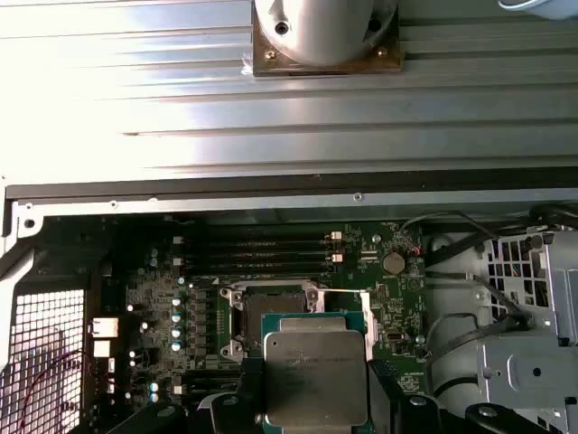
**Question:** Am I right that the point at (235,145) is closer to the camera than the point at (321,332), or not?
**Answer:** Nope

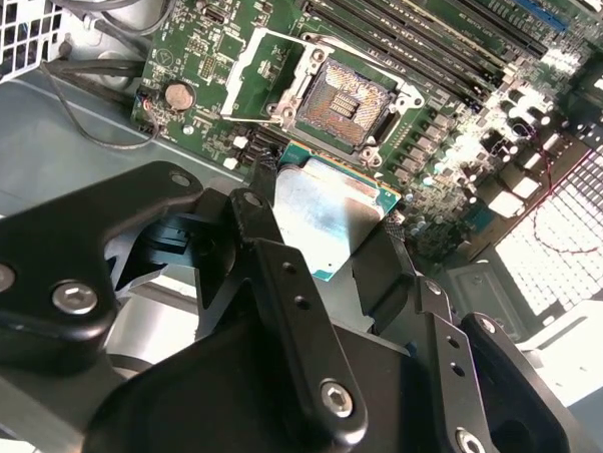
**Question:** Am I right that the point at (576,306) is closer to the camera than the point at (471,31), or not?
**Answer:** Yep

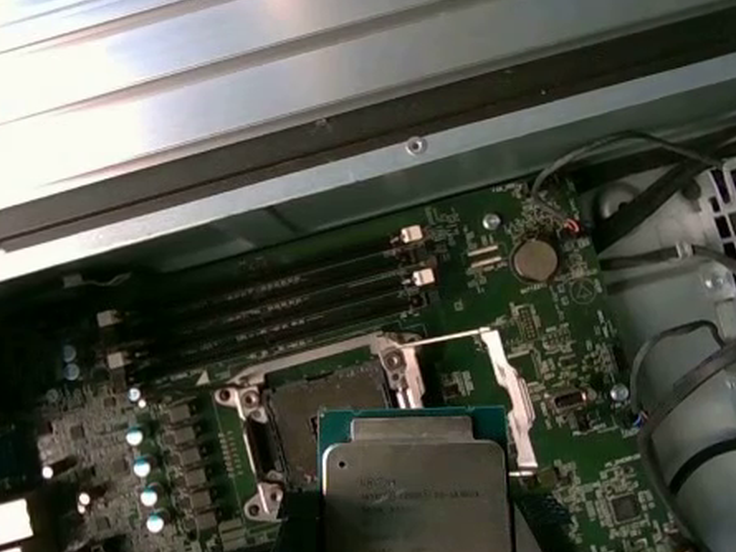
**Question:** Am I right that the point at (159,374) is closer to the camera than the point at (344,473), or not?
**Answer:** Nope

